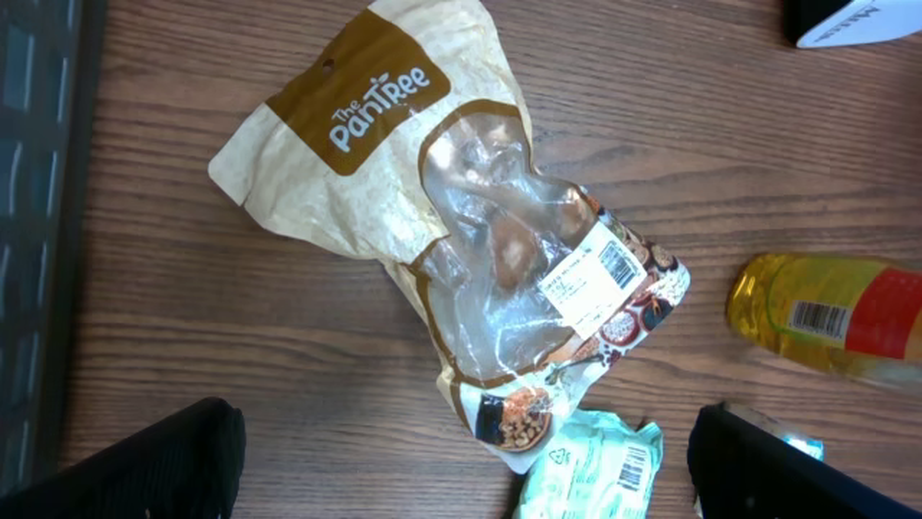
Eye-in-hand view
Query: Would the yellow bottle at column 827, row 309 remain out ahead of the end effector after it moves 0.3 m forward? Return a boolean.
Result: false
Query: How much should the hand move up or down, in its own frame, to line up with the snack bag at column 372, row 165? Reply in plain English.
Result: For the arm to point straight at the snack bag at column 372, row 165, its up/down shift in the tool frame is 2.1 cm up.
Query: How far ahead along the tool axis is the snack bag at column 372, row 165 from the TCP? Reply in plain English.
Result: The gripper's remaining advance to be level with the snack bag at column 372, row 165 is 12.6 cm.
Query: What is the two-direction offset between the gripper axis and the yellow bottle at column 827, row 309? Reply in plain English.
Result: Aligning the claw with the yellow bottle at column 827, row 309 in the tool frame takes 18.1 cm right and 5.0 cm down.
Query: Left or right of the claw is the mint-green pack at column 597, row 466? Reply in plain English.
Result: To grasp the mint-green pack at column 597, row 466, the jaws have to slide right.
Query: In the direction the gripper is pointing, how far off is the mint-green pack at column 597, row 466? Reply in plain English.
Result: To be level with the mint-green pack at column 597, row 466, the gripper must still advance 11.2 cm.
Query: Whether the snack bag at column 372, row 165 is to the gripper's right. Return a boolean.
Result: false
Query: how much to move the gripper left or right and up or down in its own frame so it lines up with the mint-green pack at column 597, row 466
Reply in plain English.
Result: Aligning the claw with the mint-green pack at column 597, row 466 in the gripper's own frame takes 7.5 cm right and 14.5 cm down.
